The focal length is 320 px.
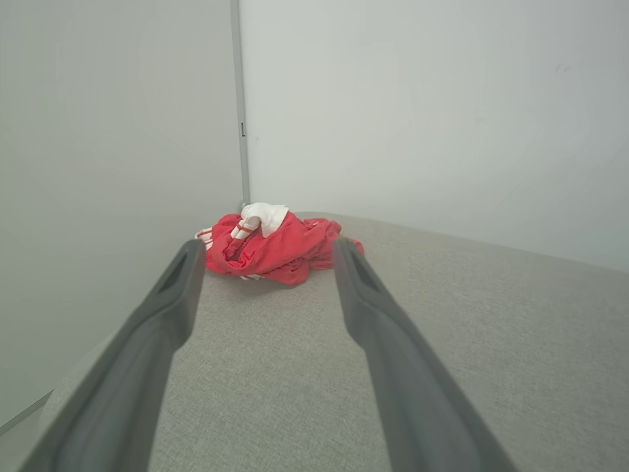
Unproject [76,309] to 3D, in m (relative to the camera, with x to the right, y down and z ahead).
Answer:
(-0.461, 0.143, 0.571)

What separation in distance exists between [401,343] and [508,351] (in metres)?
0.273

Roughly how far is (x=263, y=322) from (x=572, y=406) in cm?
25.3

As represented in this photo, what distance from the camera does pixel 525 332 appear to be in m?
0.307

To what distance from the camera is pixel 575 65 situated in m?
0.541

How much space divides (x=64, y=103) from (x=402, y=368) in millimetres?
633

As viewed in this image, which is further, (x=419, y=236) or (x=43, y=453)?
(x=419, y=236)

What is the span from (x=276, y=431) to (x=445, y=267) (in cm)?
27.2

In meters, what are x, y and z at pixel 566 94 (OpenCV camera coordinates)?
(0.428, -0.242, 0.562)

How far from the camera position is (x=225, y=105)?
0.787m

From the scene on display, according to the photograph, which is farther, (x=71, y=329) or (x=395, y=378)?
(x=71, y=329)

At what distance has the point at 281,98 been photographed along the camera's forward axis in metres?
0.799

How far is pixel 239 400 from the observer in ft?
0.813

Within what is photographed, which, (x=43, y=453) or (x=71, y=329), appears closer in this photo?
(x=43, y=453)

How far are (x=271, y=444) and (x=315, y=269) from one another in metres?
0.203

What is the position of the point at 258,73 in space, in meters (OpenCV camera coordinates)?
(-0.145, -0.422, 0.798)

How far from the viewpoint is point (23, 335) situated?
0.494 meters

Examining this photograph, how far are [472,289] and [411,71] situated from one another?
48.4 centimetres

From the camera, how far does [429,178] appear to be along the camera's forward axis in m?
0.722

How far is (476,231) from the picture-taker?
0.723 m

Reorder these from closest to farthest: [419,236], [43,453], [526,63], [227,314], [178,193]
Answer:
[43,453] < [227,314] < [419,236] < [526,63] < [178,193]

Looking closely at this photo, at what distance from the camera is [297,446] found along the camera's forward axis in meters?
0.223

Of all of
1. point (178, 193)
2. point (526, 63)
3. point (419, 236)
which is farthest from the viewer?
point (178, 193)
